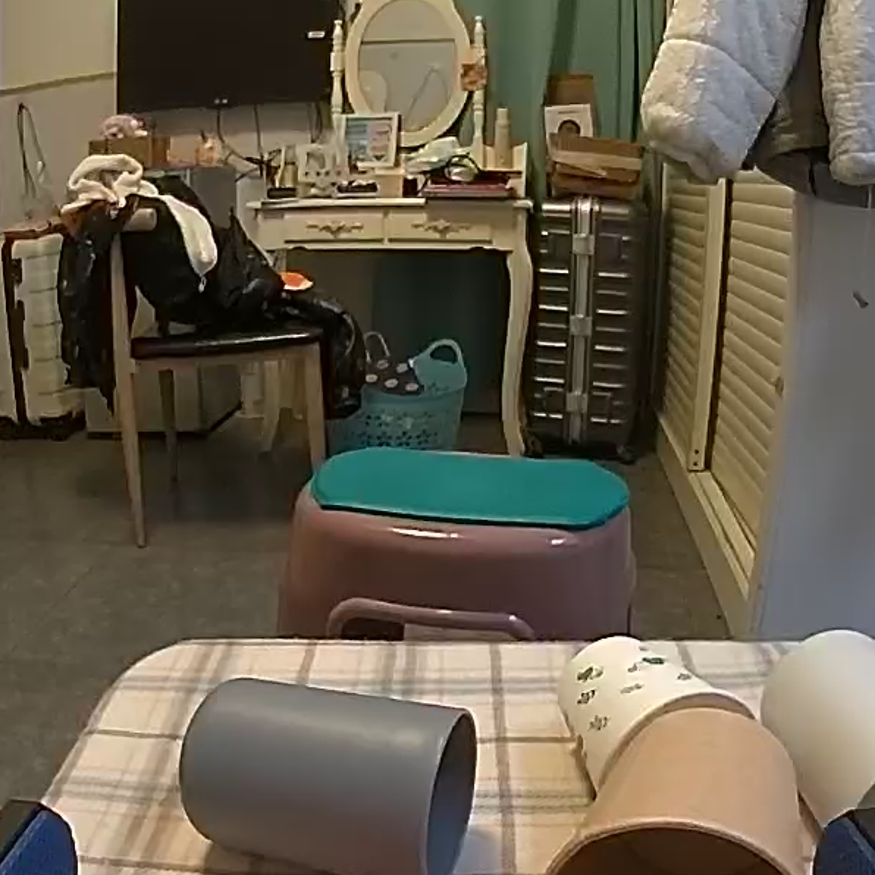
In the photo, the teal cushion near (472, 489) appears, relative to the grey cup near (331, 781), more to the right.
the depth move for the teal cushion near (472, 489) to reach the grey cup near (331, 781), relative to the camera, is closer
the on-screen vertical direction for getting the white patterned cup near (624, 693) to the teal cushion near (472, 489) is up
